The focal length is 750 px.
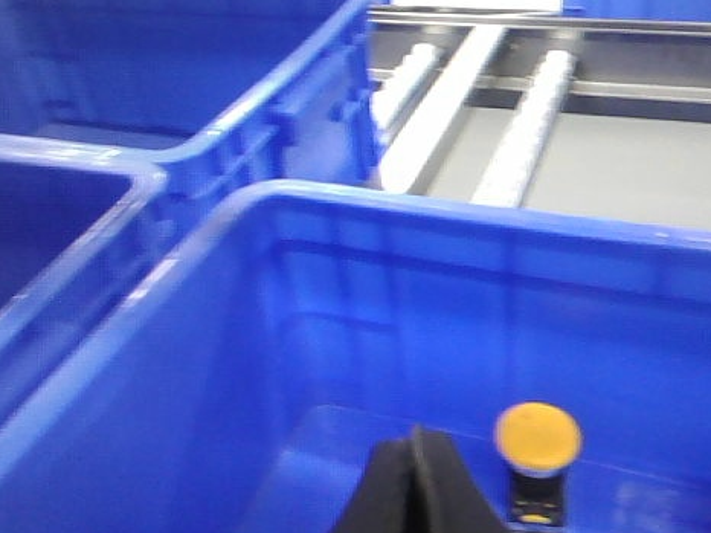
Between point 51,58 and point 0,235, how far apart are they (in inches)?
15.23

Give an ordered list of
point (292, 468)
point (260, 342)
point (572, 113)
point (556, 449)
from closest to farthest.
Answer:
point (556, 449) → point (260, 342) → point (292, 468) → point (572, 113)

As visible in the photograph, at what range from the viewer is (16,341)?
337mm

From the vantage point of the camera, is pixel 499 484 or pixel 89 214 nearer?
pixel 499 484

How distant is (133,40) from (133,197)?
1.360 ft

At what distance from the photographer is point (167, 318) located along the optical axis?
33.8 cm

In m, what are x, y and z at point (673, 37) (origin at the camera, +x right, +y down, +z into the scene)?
(0.385, -0.277, 0.904)

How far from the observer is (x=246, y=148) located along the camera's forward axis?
1.610ft

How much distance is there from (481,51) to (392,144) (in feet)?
0.816

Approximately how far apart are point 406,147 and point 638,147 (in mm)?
306

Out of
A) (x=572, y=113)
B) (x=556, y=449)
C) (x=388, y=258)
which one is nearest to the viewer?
(x=556, y=449)

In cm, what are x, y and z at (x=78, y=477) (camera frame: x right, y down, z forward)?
(-10.7, 8.2, 29.9)

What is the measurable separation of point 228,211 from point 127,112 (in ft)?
1.617

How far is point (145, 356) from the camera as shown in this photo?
328 millimetres

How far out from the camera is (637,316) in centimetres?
34.9

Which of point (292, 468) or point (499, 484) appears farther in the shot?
point (292, 468)

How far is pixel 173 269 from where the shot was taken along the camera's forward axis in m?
0.349

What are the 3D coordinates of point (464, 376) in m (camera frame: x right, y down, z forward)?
(0.061, 0.062, 0.418)

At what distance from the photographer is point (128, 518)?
1.081ft

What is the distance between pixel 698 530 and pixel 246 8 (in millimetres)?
560

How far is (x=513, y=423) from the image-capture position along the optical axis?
35.5 centimetres

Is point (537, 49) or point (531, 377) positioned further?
point (537, 49)

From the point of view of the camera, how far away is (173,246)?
0.438 metres
